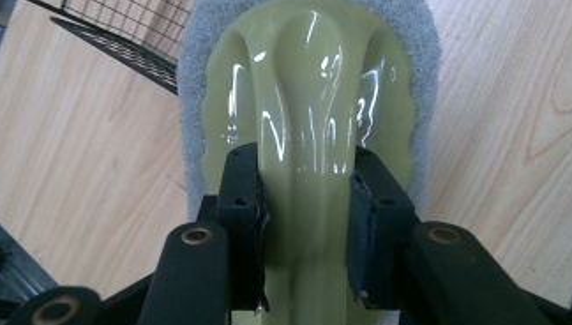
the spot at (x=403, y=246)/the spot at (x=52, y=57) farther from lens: The spot at (x=52, y=57).
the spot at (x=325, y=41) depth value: 8 cm.
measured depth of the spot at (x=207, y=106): 10 cm.
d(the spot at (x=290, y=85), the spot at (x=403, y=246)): 4 cm.
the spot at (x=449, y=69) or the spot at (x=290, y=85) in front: The spot at (x=290, y=85).
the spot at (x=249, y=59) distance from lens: 9 cm.
